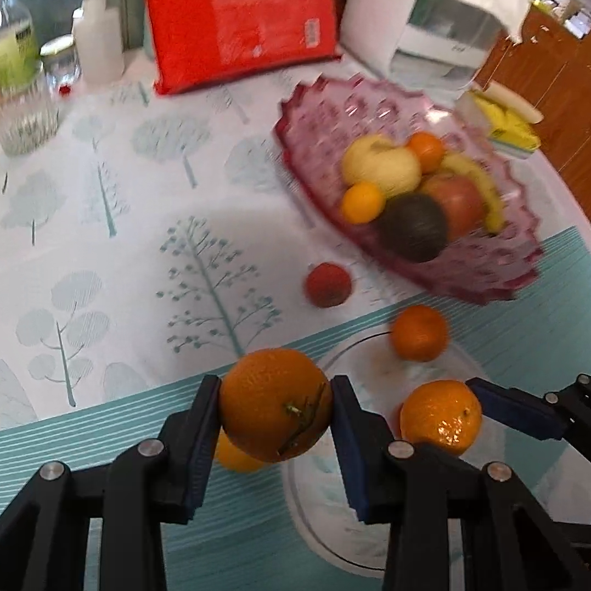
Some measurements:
Question: Give me the depth of the pink bowl at (325, 115). Roughly is fine.
Answer: 0.30 meters

Question: What's the minimum gripper opening that fits around the small red fruit at (328, 281)? Roughly is fine.
Answer: 0.03 meters

Question: Length of the straight line joining the small red fruit at (328, 281) and the red package at (221, 23)? Roughly is fine.
Answer: 0.32 meters

Question: Please identify which of the red package at (221, 23) and the small red fruit at (328, 281) is nearest the camera.
Answer: the small red fruit

